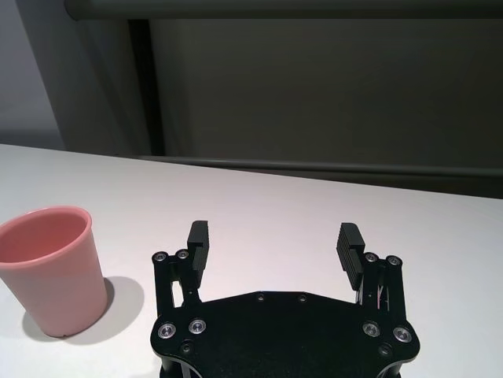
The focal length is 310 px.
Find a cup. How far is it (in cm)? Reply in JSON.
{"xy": [53, 268], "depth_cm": 20.4}
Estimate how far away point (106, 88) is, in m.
0.762
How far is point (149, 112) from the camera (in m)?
0.979
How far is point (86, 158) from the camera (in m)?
0.529
